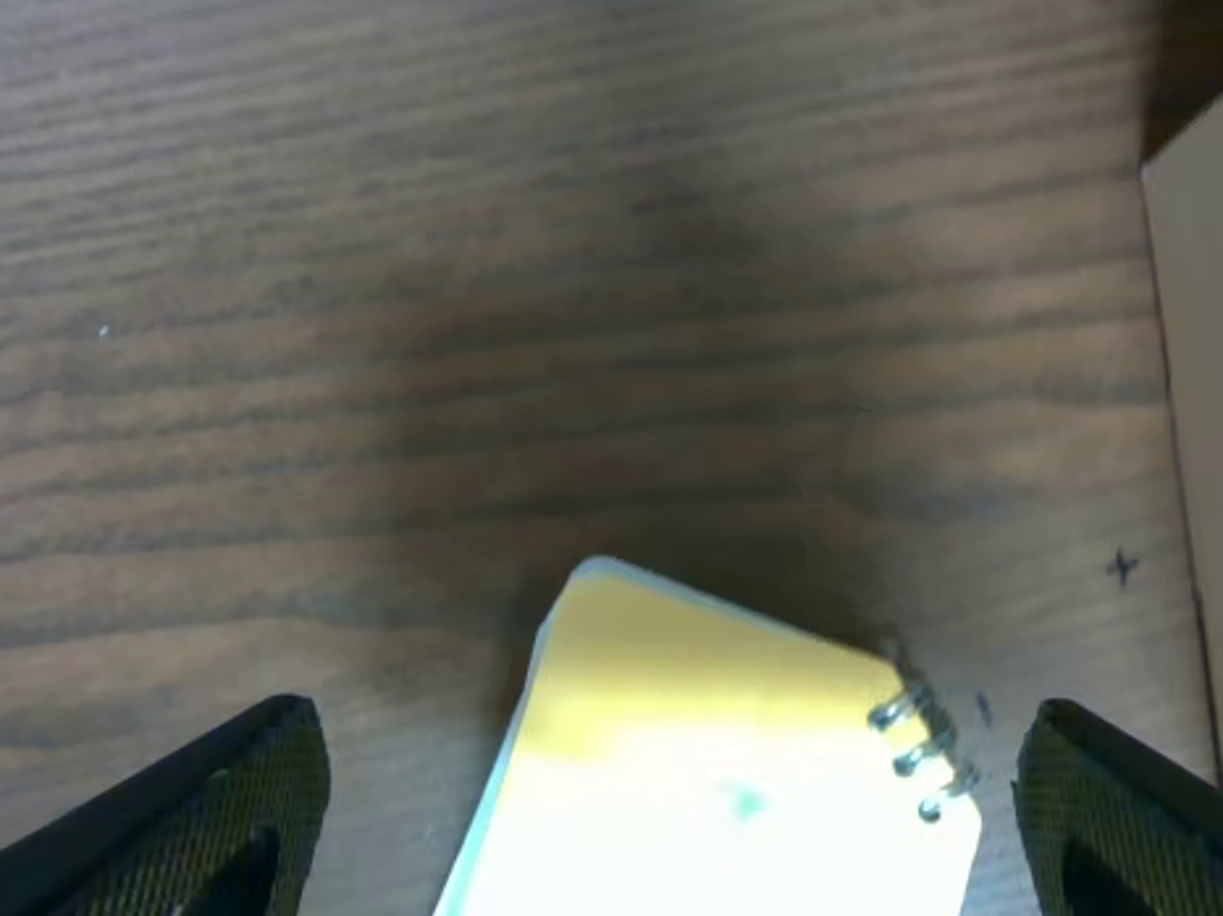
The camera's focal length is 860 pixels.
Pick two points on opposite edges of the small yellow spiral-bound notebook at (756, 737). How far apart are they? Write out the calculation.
Actual size: about 8.2 cm
Edge pixels: (507, 737), (951, 737)
Apparent size = 951 - 507 = 444 px
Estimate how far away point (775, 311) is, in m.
0.173
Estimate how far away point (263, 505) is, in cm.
16.9
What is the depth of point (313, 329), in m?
0.174
